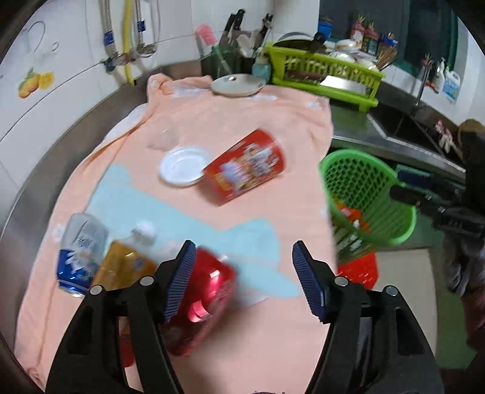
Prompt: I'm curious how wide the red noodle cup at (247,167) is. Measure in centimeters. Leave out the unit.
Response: 6.5

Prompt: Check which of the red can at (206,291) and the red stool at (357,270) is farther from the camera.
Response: red stool

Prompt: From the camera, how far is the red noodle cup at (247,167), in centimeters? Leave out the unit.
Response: 24.1

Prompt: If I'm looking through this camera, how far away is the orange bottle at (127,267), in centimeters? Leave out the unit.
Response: 15.1

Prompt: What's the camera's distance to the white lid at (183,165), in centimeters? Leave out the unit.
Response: 31.9

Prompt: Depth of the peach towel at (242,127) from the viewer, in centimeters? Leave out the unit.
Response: 40.6

